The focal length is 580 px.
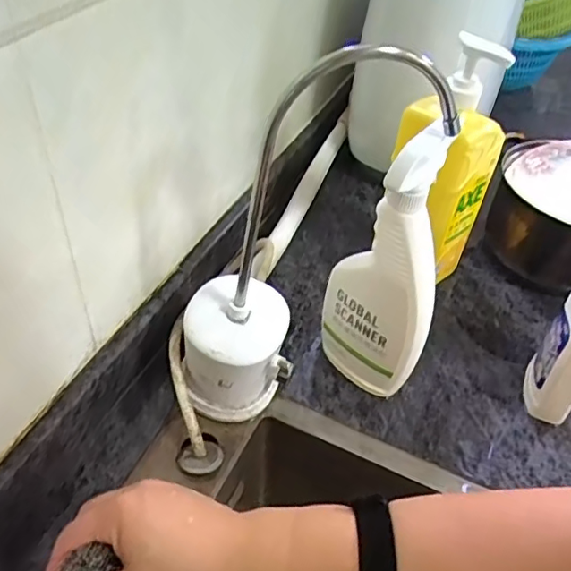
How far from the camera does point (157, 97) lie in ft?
1.570

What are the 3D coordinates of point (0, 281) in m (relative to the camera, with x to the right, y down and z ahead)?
(-0.183, -0.003, 0.370)

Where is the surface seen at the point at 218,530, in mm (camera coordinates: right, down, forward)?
(-39, 144, 339)

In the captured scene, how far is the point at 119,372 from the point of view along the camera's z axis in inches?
20.79

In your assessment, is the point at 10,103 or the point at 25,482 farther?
the point at 25,482

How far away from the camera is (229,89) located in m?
0.607

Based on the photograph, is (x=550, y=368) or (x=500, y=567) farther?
(x=550, y=368)

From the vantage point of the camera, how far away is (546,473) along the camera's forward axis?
521 millimetres

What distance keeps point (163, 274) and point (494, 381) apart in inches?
14.08

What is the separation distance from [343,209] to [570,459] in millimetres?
402

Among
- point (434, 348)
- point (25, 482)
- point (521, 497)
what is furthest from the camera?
point (434, 348)

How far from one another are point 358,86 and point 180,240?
0.319m

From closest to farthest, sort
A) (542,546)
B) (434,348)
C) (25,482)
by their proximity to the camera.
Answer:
(542,546) → (25,482) → (434,348)

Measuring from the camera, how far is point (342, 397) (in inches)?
22.37

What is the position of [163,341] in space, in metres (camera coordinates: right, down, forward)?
(-0.121, 0.055, 0.570)

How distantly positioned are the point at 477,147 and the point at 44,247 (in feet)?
1.307

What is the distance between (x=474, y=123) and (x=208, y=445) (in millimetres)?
383

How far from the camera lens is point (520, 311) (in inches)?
26.15

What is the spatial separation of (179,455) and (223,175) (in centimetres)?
30.2

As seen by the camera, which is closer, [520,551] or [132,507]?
[520,551]

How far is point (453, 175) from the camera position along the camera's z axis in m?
0.555

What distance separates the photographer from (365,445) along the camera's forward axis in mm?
535

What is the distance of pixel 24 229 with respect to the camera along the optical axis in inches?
14.77
